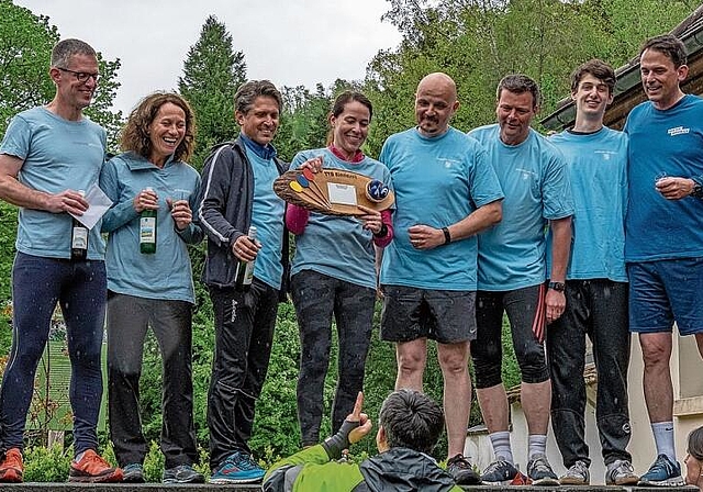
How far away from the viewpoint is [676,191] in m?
6.46

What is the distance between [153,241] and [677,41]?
3.37 m

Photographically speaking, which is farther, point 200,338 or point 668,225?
point 200,338

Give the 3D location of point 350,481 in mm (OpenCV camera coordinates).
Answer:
(-2, 906, 4297)

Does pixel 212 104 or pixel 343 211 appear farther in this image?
pixel 212 104

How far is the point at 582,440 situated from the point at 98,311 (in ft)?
9.75

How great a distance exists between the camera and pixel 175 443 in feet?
21.0

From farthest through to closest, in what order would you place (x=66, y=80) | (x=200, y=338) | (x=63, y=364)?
(x=200, y=338), (x=63, y=364), (x=66, y=80)

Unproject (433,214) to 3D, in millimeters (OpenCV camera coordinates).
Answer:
(494, -189, 6750)

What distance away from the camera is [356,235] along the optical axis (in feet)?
22.3

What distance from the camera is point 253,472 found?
20.7 feet

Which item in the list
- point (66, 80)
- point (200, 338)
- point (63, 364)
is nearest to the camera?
point (66, 80)

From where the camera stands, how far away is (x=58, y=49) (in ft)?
20.9

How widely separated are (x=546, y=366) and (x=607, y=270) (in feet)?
2.26

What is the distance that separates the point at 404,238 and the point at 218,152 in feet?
4.05

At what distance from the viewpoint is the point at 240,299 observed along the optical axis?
6430 mm

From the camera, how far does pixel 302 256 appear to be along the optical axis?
6.69 meters

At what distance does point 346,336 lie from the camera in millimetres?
6703

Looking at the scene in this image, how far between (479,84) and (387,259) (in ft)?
97.4

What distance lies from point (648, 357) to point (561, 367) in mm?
518

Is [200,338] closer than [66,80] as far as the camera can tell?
No

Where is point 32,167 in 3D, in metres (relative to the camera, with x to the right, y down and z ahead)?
(-1.79, -0.44, 6.28)

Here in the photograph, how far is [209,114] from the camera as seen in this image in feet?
109
